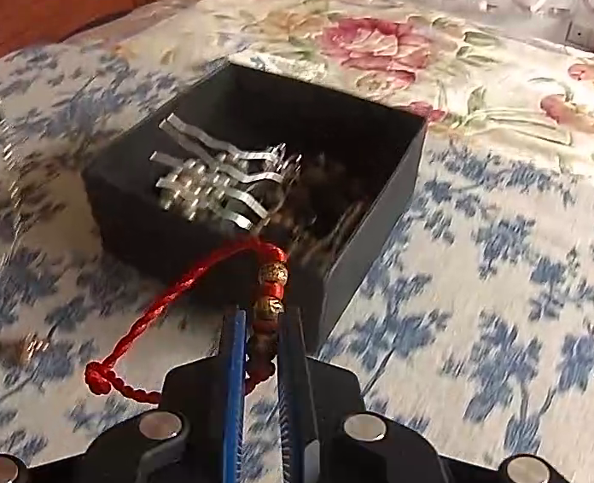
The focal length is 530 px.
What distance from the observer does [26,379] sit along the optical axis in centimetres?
21.0

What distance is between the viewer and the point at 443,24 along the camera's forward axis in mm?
1185

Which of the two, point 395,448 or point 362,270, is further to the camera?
point 362,270

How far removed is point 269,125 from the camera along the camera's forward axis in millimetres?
311

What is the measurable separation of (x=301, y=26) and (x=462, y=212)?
1010 millimetres

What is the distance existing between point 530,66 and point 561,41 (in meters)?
0.954

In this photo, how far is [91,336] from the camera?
230 mm

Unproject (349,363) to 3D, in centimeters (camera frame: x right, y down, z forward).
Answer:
(2.3, 5.4, 22.8)

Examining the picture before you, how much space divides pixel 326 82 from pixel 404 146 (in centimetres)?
74.6

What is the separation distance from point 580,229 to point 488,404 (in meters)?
0.142

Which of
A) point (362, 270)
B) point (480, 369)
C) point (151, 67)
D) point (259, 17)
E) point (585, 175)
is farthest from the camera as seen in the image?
point (259, 17)

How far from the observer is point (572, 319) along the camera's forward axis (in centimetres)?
24.5

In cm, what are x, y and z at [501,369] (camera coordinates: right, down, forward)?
(9.5, 6.0, 22.6)

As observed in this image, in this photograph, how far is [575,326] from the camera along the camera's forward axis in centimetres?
24.2

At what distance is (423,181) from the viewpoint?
321mm

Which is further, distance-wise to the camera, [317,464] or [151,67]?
[151,67]

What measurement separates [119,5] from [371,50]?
677mm

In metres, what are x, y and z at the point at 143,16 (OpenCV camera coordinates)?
(-0.349, -0.513, 1.093)

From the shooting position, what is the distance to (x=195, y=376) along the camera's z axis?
0.095m

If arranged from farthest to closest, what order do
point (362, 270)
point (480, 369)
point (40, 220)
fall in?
point (40, 220) > point (362, 270) > point (480, 369)

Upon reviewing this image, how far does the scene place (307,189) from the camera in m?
0.267

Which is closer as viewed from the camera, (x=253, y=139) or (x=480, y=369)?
(x=480, y=369)
